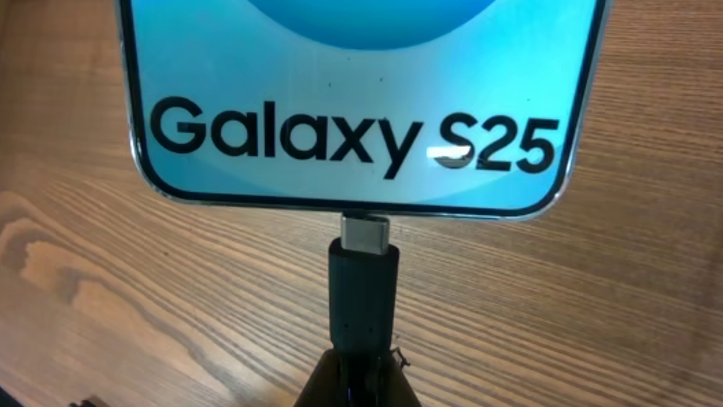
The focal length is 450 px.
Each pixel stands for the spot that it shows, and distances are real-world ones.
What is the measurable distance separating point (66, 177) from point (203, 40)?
590 millimetres

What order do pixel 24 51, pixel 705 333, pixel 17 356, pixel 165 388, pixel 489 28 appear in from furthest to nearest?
pixel 24 51
pixel 17 356
pixel 165 388
pixel 705 333
pixel 489 28

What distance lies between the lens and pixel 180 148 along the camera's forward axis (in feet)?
0.219

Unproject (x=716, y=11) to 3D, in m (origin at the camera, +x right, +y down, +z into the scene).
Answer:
(0.210, -0.113, 0.262)

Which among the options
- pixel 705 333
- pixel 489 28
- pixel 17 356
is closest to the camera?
pixel 489 28

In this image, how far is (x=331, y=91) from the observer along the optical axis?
0.215 ft

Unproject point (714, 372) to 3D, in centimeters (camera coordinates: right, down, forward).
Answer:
(19.3, 9.2, 24.1)

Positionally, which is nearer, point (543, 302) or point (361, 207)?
point (361, 207)

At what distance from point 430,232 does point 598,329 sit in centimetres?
12.3

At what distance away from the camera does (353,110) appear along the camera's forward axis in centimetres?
6.6

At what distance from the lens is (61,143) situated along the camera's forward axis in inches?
21.97

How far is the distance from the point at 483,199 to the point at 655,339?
251 millimetres

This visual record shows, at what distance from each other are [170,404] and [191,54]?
17.46 inches

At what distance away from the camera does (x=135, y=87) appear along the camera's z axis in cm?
6.4

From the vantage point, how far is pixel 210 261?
16.44 inches

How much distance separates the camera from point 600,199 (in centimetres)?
27.6

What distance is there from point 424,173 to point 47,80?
27.48 inches

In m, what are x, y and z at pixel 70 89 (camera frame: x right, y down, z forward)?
(-0.372, -0.146, 0.564)

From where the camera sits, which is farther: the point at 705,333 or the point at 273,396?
the point at 273,396

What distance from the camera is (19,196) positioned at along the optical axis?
589mm

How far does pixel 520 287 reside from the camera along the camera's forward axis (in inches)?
11.46

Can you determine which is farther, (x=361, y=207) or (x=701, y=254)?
(x=701, y=254)

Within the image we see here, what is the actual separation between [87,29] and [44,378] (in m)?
0.434
